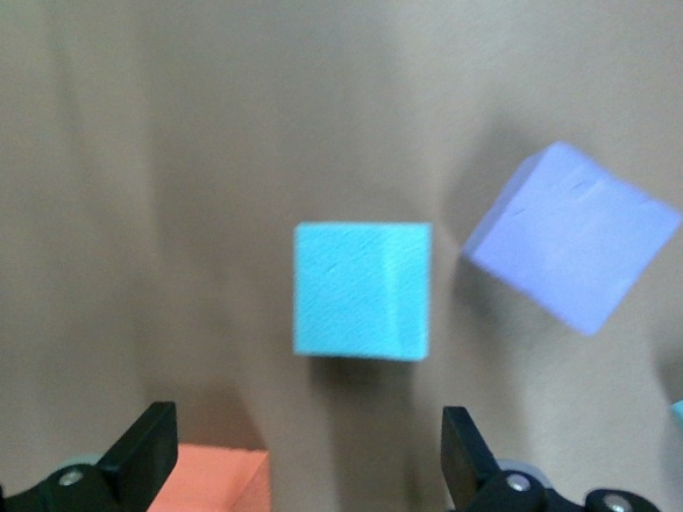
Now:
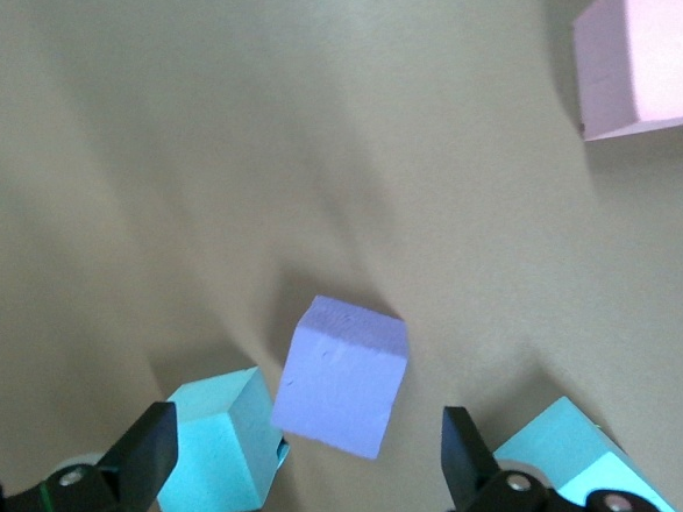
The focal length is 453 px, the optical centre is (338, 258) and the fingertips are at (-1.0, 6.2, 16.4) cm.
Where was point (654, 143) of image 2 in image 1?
out of view
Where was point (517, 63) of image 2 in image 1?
out of view
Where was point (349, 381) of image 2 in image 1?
[596, 226]
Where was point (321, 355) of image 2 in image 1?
[572, 186]
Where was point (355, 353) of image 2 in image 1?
[616, 193]
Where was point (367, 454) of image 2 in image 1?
[586, 324]
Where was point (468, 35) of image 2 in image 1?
out of view
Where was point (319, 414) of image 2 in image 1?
[541, 261]
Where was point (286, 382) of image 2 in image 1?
[513, 210]
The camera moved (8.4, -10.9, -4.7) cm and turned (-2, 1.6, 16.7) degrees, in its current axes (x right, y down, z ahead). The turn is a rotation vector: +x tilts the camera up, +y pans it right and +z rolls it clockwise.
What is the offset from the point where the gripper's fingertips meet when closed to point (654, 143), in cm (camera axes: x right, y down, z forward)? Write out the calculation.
Same point in image 1: out of view, so can't triangulate
Estimated depth: about 24.8 cm
Right of the camera: about 17.5 cm
Down from the camera: about -6.4 cm
From the fingertips = (right, down, depth) - fingertips = (17.5, -6.4, 24.8) - (-1.0, 6.2, 16.4) = (18.5, -12.6, 8.4) cm
Between the fingers? no
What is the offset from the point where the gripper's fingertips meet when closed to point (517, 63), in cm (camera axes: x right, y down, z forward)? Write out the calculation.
Same point in image 1: out of view, so can't triangulate
Estimated depth: about 25.0 cm
Right of the camera: about 10.0 cm
Down from the camera: about -10.9 cm
From the fingertips = (right, down, depth) - fingertips = (10.0, -10.9, 25.0) - (-1.0, 6.2, 16.4) = (11.0, -17.1, 8.6) cm
Between the fingers? no
